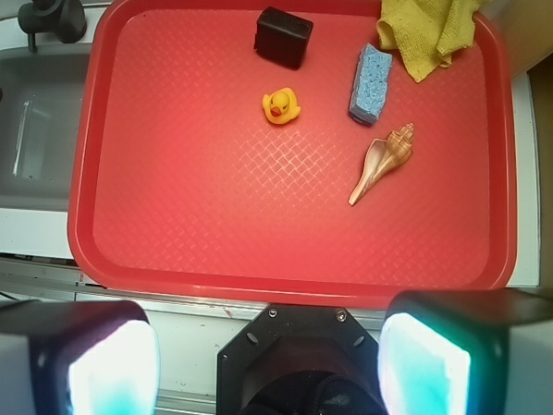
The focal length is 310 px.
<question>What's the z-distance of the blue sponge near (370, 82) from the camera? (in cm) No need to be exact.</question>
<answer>28 centimetres from the camera.</answer>
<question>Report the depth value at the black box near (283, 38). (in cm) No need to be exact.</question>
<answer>About 27 centimetres from the camera.</answer>
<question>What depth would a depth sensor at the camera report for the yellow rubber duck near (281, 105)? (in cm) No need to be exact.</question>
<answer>It's 27 centimetres away.</answer>
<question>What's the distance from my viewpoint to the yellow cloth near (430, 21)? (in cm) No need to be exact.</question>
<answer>It's about 28 centimetres away.</answer>
